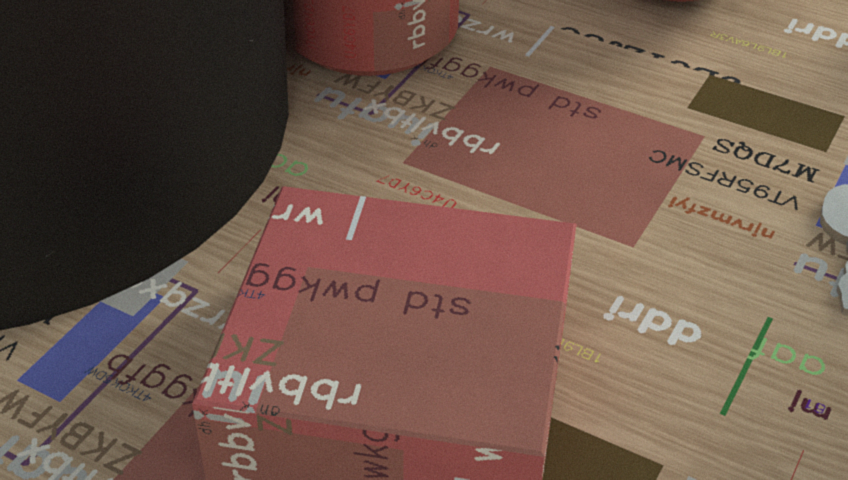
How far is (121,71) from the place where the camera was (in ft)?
0.978

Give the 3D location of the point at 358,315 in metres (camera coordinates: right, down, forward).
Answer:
(-0.015, 0.018, 0.293)

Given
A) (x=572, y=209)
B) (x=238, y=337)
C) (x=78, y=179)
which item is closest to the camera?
(x=238, y=337)

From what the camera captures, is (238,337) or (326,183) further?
(326,183)

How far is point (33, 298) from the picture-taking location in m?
0.326

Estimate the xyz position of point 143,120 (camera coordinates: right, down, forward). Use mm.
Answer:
(-70, -30, 312)

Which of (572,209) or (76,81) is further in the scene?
(572,209)

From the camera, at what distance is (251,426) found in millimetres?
276

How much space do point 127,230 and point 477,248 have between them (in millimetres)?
93

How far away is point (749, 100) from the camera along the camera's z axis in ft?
1.339

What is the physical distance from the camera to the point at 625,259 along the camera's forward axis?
1.156 ft

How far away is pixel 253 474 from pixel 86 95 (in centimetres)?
9.7

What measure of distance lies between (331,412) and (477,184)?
123mm

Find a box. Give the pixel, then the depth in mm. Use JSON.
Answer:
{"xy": [388, 345], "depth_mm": 287}

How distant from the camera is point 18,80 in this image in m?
0.282

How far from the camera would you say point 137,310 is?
336 millimetres

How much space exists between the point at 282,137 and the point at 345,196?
0.234 feet

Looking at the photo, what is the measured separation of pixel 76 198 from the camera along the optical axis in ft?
1.023
